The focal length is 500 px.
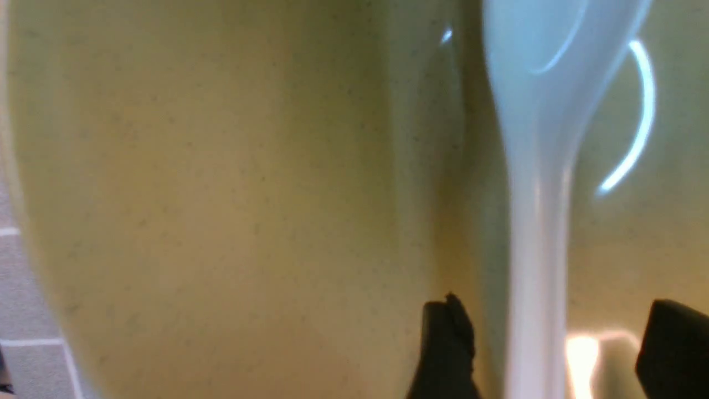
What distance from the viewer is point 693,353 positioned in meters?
0.091

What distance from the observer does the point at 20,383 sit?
0.698 feet

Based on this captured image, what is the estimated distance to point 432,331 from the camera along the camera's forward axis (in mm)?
97

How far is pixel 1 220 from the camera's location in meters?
0.191

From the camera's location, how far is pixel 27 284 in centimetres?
19.9

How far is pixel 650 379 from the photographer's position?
0.352 feet

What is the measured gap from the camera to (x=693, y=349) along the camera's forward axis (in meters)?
0.091

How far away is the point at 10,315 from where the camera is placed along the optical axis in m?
0.203
